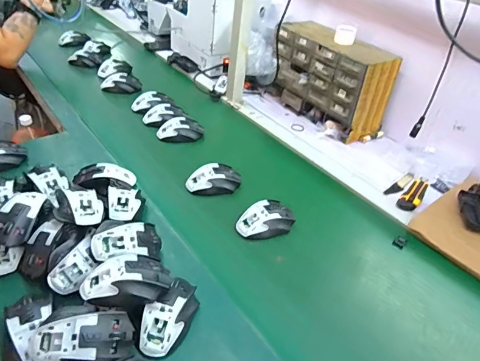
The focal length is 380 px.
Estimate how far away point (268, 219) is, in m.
0.694
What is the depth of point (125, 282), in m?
0.504
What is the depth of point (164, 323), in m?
0.506
